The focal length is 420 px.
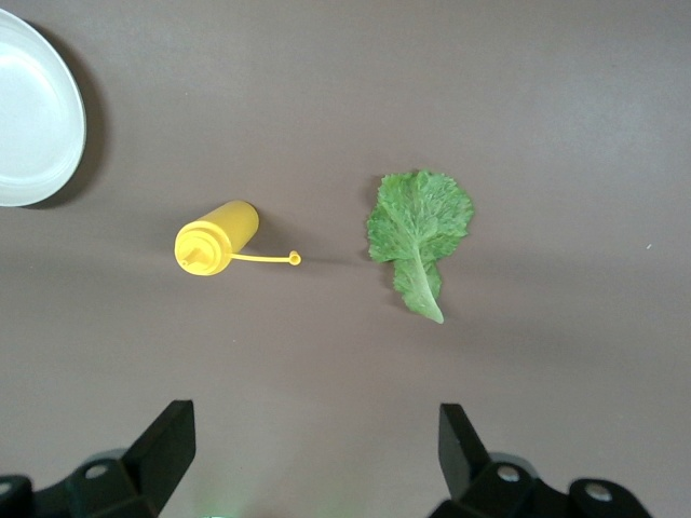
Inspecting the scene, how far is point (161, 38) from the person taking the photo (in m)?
0.431

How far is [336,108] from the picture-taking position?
449mm

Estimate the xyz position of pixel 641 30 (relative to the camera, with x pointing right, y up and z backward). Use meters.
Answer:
(0.301, 0.237, -0.426)

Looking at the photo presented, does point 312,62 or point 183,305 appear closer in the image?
point 312,62

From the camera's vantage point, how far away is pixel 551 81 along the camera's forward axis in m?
0.440

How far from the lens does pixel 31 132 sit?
45.4 cm

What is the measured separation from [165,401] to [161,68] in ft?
1.351

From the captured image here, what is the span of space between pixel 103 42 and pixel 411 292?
0.425 metres

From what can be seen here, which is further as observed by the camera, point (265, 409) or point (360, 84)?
point (265, 409)

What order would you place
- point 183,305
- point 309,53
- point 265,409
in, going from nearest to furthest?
point 309,53 → point 183,305 → point 265,409

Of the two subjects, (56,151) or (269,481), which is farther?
(269,481)

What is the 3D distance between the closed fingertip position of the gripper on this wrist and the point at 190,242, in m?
0.221

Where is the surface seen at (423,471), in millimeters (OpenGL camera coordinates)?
(105, -294, -581)

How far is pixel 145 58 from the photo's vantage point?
0.437m

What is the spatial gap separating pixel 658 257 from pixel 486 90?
28.9cm

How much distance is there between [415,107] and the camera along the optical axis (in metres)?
0.448

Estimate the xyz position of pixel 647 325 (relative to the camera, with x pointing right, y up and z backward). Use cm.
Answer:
(37.3, -8.0, -51.7)

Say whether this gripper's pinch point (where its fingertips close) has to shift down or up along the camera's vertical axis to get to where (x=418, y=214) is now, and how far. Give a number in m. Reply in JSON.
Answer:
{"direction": "up", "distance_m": 0.112}

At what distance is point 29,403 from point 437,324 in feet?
1.811

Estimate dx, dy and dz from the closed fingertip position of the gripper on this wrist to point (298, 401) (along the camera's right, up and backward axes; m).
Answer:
(-0.055, -0.127, -0.388)

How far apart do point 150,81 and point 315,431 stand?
471 millimetres

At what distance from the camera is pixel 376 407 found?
553 mm

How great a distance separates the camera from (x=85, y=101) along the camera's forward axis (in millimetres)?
449

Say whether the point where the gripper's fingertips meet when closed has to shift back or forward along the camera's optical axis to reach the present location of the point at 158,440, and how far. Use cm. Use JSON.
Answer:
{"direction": "back", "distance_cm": 4.3}

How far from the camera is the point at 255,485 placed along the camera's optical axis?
591 mm

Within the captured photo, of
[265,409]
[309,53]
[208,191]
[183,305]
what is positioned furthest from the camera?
[265,409]

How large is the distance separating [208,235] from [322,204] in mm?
169
